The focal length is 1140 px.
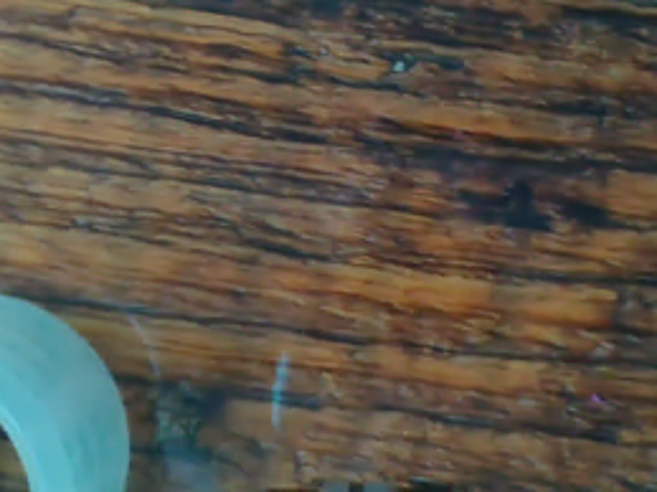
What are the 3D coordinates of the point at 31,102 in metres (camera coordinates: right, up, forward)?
(-0.092, 0.045, 0.360)

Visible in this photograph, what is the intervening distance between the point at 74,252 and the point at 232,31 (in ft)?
0.28

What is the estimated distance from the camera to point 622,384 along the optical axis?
36.0 cm

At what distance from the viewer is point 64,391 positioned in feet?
1.07

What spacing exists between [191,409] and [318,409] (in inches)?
1.57

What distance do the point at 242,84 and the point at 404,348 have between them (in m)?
0.10

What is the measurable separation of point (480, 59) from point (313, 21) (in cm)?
5.3

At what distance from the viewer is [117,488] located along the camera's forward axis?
1.158 feet

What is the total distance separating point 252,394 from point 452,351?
65mm

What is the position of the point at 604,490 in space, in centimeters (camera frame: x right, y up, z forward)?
(8.7, -7.7, 36.3)

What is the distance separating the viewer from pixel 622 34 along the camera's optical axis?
34.9cm

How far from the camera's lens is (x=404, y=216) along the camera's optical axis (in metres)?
0.36

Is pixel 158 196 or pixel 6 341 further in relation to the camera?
pixel 158 196

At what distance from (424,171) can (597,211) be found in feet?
0.18

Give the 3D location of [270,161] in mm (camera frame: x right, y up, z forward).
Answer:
(-18, 27, 358)

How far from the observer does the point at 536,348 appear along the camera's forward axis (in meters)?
0.36

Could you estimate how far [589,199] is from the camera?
354mm

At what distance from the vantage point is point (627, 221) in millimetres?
354

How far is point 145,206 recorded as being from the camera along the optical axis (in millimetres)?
361

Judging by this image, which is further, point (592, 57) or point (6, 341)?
point (592, 57)
